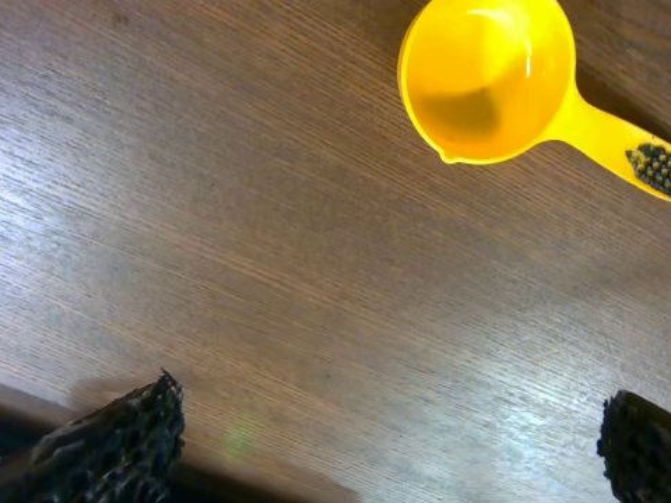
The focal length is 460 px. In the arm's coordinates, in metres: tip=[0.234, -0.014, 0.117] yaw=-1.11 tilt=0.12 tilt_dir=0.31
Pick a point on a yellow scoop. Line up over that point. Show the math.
Yellow scoop: at (494, 102)
Spot straight below the gripper: (394, 234)
Offset right in the picture ≈ 0.041 m
Offset up in the picture ≈ 0.060 m
Picture right, in the arm's axes = (cos(yaw), sin(yaw)) = (cos(-1.11), sin(-1.11)) = (0.445, -0.896)
Picture up, in the arm's axes = (-sin(yaw), cos(yaw)) = (0.896, 0.445)
Move = offset right × picture right + offset up × picture up = 0.041 × (0.445, -0.896) + 0.060 × (0.896, 0.445) = (0.072, -0.010) m
Target = tip + move = (0.234, -0.014) + (0.072, -0.010) = (0.306, -0.024) m
Distance to move = √(0.072² + (-0.010)²) = 0.073 m
Lined up to begin with (within 0.02 m)? 0.073 ≥ 0.02, so no
